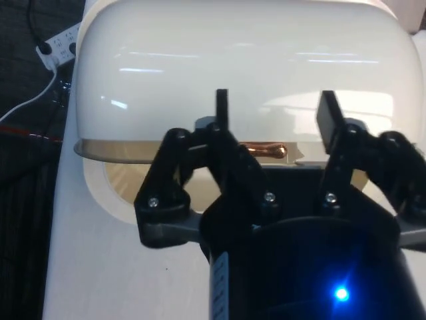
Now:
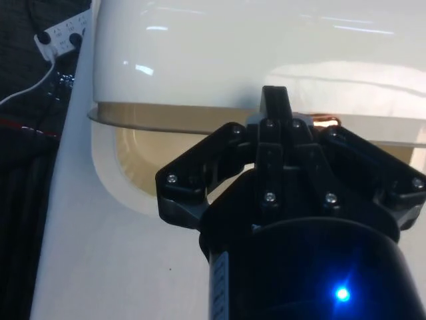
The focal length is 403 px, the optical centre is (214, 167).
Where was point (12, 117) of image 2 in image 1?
[20, 125]
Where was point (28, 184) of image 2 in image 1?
[38, 189]
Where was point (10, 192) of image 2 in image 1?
[21, 197]
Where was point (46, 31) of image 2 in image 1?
[47, 41]
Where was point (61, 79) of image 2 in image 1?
[64, 86]
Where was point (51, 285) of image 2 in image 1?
[60, 287]
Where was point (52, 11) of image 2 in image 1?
[51, 22]
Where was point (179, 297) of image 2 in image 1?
[176, 295]
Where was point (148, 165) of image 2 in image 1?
[141, 176]
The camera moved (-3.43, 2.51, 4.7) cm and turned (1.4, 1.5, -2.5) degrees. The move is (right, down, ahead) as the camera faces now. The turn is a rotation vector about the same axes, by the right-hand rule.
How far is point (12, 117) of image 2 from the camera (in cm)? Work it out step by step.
Same point in image 1: (20, 125)
Lens distortion: small
With the camera's turn undone = (20, 125) rotated by (-1.4, -1.5, 2.5) degrees = (9, 126)
Parallax in y = 126 - 117 = 9 px, too small to triangulate
Depth ≈ 133.4 cm
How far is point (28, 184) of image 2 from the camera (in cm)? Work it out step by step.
Same point in image 1: (38, 189)
Lens distortion: small
With the camera's turn undone = (38, 189) rotated by (-1.4, -1.5, 2.5) degrees = (24, 191)
Parallax in y = 191 - 184 = 7 px, too small to triangulate
Depth ≈ 127.0 cm
